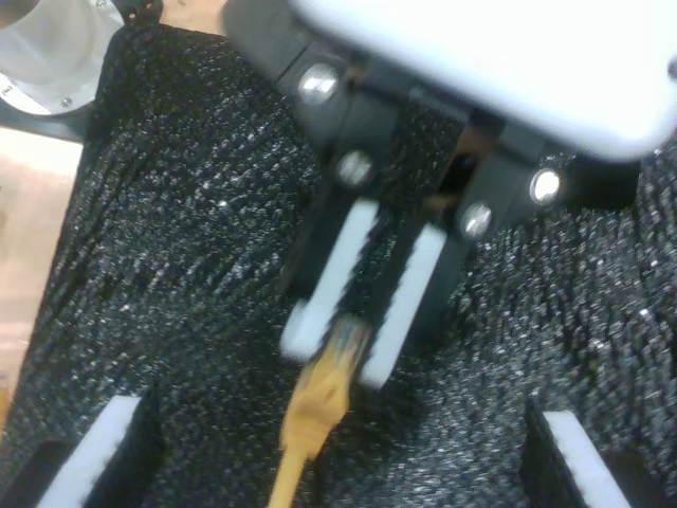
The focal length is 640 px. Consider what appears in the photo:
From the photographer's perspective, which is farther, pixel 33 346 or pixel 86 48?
pixel 86 48

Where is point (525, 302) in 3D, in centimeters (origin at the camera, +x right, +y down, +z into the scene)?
(11.7, 3.3, 42.3)

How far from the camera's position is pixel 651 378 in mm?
415

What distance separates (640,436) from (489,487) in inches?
4.02

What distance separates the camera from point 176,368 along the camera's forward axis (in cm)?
44.3

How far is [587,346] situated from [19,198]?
0.475m

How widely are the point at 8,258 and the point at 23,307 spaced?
4.5cm

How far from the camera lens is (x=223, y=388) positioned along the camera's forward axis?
43.9 centimetres

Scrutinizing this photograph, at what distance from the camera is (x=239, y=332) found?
44.3 cm

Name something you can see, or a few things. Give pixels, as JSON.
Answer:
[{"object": "plug", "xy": [318, 397]}]

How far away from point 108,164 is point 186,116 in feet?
0.216

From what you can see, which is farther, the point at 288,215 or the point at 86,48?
the point at 86,48

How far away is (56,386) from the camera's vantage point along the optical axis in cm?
44.6

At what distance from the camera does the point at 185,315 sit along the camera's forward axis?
44.7 cm

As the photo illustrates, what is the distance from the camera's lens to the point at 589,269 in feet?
1.371

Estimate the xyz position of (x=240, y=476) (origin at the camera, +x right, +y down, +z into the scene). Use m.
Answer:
(-0.070, 0.149, 0.429)

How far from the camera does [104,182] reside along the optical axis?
0.464 m
